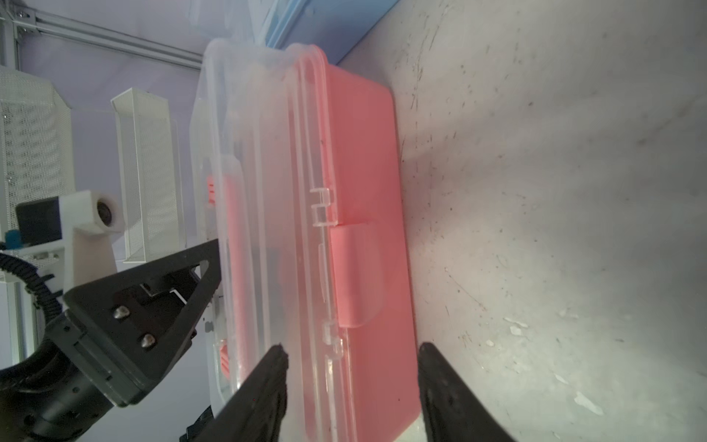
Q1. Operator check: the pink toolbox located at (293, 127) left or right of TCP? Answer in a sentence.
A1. The side of the gripper that the pink toolbox located at (293, 127) is on is the left.

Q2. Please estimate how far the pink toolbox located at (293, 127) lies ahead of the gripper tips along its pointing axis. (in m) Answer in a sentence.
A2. In the pointing direction, the distance still to close between the jaws and the pink toolbox located at (293, 127) is 0.079 metres.

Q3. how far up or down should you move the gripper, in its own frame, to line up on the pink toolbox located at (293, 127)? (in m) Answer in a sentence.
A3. The up/down move of the end effector in its own frame that lines it up with the pink toolbox located at (293, 127) is 0.068 metres up.

